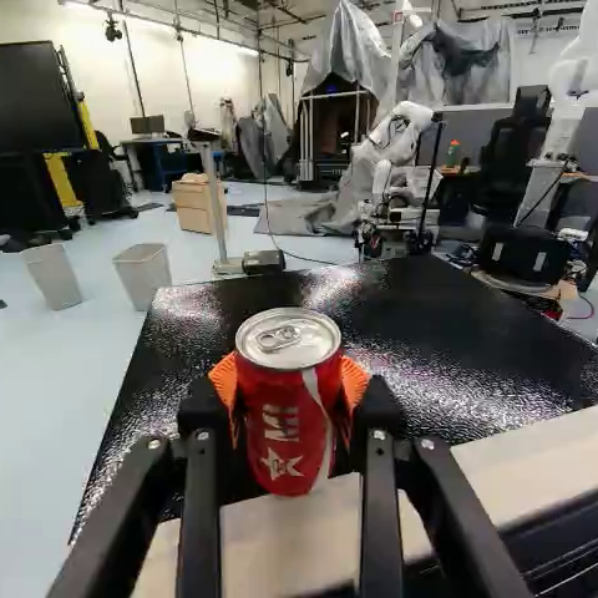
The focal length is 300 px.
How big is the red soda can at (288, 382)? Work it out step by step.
Real span ≈ 11.4 cm
Opposite edges: (288, 308), (288, 495)
Span in the image = 495 - 308 = 187 px
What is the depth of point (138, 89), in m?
5.541
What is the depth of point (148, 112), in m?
5.883
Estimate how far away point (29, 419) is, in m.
1.260
